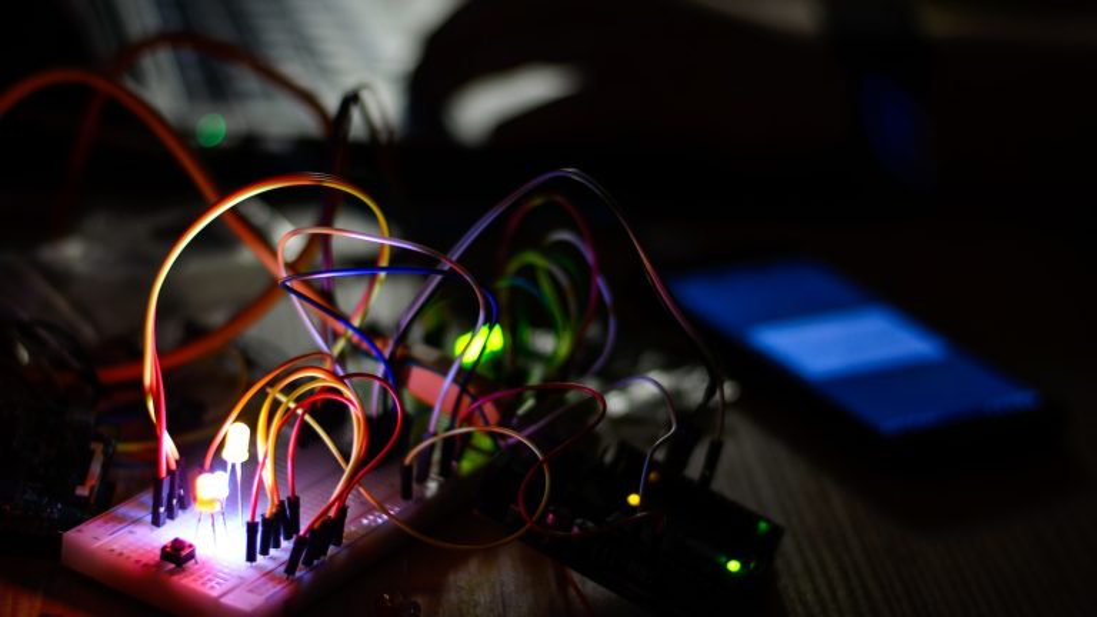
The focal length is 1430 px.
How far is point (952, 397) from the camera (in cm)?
46.7
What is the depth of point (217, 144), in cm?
57.8
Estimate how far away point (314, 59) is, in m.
0.641
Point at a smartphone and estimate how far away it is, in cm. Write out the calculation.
Location: (853, 350)
Edges: (673, 276), (1042, 419)
Apparent size = √((1042 - 673)² + (419 - 276)²) = 396 px
Physical size ≈ 13.5 cm
Depth = focal length × physical size / apparent size = 1430 × 13.5 / 396 = 48.8 cm
